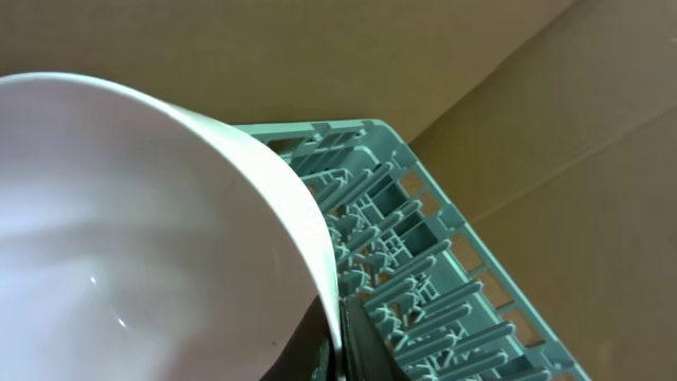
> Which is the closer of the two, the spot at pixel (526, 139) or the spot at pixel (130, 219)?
The spot at pixel (130, 219)
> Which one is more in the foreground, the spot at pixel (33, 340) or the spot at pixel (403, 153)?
The spot at pixel (33, 340)
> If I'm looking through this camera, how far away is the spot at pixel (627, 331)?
Around 500 mm
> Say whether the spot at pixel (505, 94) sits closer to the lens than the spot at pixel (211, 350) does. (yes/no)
No
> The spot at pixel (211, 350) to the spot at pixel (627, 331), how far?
Around 620 mm
